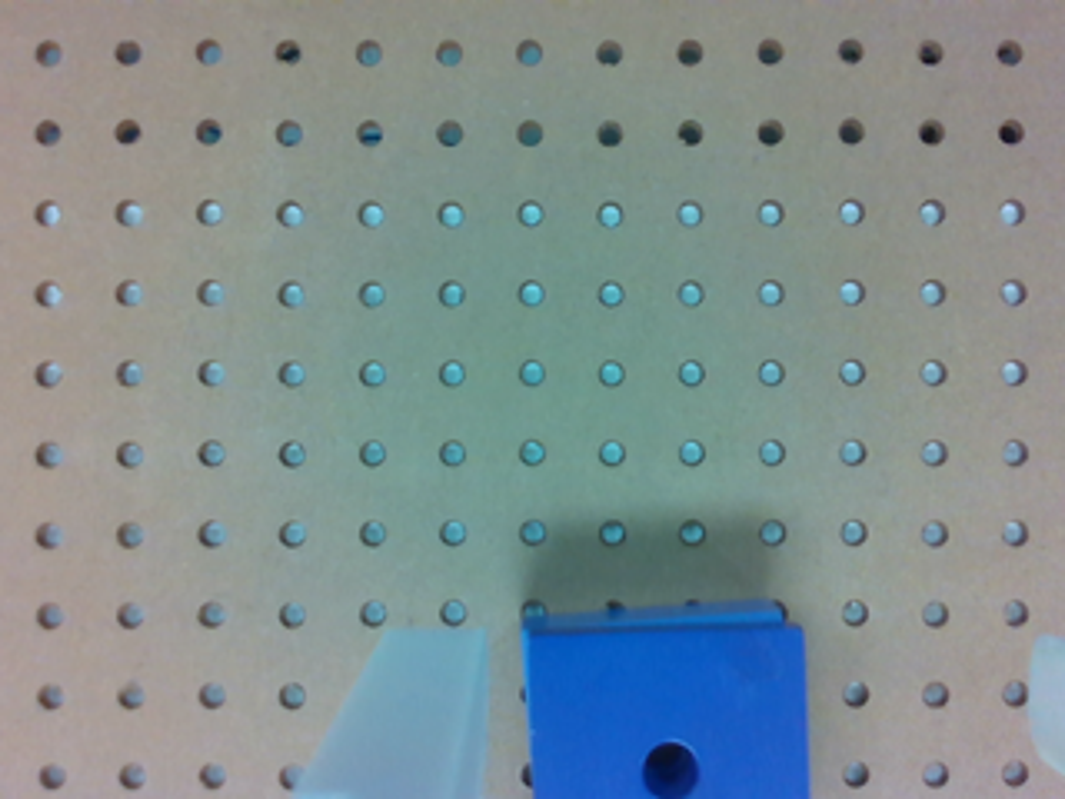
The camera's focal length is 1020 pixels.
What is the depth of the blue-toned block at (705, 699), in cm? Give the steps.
Real size ≈ 8.0 cm
Edge pixels: (527, 699), (807, 699)
Apparent size = 807 - 527 = 280 px
Depth = focal length · real size / apparent size = 1020 · 8.0 / 280 = 29.1 cm
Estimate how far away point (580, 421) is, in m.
0.326
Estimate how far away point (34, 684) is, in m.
0.326
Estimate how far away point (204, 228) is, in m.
0.327
